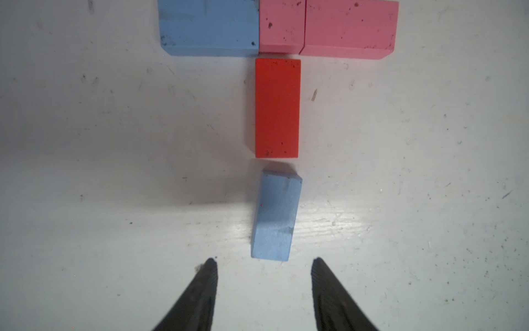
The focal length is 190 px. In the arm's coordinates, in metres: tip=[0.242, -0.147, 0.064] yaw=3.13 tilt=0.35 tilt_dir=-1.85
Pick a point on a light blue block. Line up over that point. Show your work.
Light blue block: at (276, 215)
Where the gripper would land: (258, 228)
Offset right in the picture ≈ 0.014 m
Offset up in the picture ≈ 0.009 m
Picture right, in the arm's axes = (cos(yaw), sin(yaw)) = (cos(3.13), sin(3.13)) = (-1.000, 0.012)
Picture up, in the arm's axes = (-sin(yaw), cos(yaw)) = (-0.012, -1.000)
Move = offset right * picture right + offset up * picture up = 0.014 * (-1.000, 0.012) + 0.009 * (-0.012, -1.000) = (-0.014, -0.009) m
Goal = tip + move = (0.242, -0.147) + (-0.014, -0.009) = (0.228, -0.156) m
Length of the move = sqrt((-0.014)^2 + (-0.009)^2) = 0.017 m
Lined up before the move (within 0.02 m)? 0.017 < 0.02, so yes
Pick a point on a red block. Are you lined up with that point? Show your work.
Red block: at (277, 107)
Where the gripper would land: (258, 228)
Offset right in the picture ≈ 0.013 m
Offset up in the picture ≈ 0.080 m
Picture right, in the arm's axes = (cos(yaw), sin(yaw)) = (cos(3.13), sin(3.13)) = (-1.000, 0.012)
Picture up, in the arm's axes = (-sin(yaw), cos(yaw)) = (-0.012, -1.000)
Move = offset right * picture right + offset up * picture up = 0.013 * (-1.000, 0.012) + 0.080 * (-0.012, -1.000) = (-0.014, -0.080) m
Goal = tip + move = (0.242, -0.147) + (-0.014, -0.080) = (0.228, -0.227) m
Length of the move = sqrt((-0.014)^2 + (-0.080)^2) = 0.081 m
Lined up (within 0.02 m)? 0.081 >= 0.02, so no
